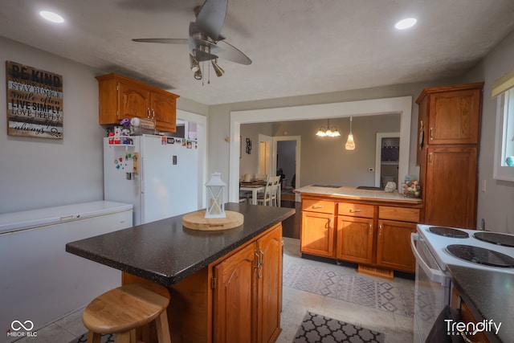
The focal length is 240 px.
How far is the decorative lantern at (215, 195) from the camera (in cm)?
147.0
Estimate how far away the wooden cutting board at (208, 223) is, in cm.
138.9
